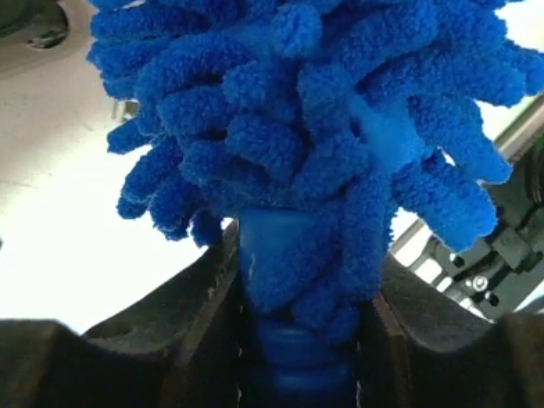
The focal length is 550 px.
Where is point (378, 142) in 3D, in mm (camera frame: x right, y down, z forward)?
(18, -11, 92)

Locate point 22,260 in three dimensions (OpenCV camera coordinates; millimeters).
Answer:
(-135, 30, 306)

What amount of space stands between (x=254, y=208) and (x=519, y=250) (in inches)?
10.94

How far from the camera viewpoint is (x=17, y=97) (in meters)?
0.292

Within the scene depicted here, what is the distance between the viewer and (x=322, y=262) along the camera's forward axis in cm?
9.7

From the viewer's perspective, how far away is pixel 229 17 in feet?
0.301

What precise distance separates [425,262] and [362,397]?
244mm

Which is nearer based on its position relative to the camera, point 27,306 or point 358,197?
point 358,197

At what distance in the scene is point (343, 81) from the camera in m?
0.085

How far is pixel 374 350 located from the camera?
8.8 centimetres

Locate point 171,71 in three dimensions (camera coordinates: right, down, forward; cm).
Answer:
(-1.7, -2.3, 9.4)

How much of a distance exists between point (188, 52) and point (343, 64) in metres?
0.027

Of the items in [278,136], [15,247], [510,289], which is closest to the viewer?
[278,136]

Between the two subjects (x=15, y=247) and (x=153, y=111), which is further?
(x=15, y=247)

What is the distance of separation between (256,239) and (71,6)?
23.9 cm

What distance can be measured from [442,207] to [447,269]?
25.0cm

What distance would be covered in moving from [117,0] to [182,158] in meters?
0.035

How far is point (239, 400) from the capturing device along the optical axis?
0.110m

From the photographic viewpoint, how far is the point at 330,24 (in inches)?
3.34

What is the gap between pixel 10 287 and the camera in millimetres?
307

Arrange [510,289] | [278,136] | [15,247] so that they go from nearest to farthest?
[278,136]
[15,247]
[510,289]

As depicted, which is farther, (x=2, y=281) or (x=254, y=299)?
(x=2, y=281)

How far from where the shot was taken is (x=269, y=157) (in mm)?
90
